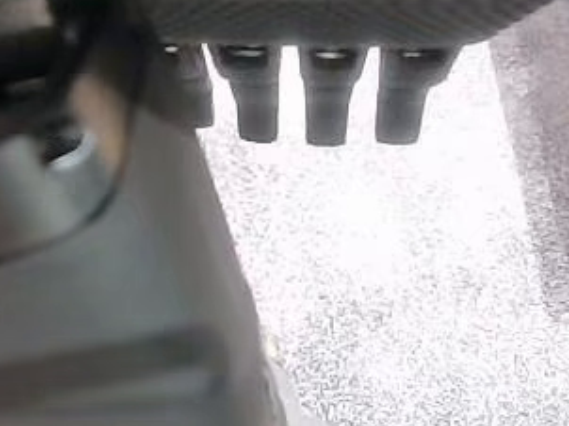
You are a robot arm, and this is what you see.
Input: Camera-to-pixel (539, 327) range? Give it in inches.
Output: 25.1 inches
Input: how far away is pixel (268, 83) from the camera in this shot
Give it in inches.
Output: 5.6 inches
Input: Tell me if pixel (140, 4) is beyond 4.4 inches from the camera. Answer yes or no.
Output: No
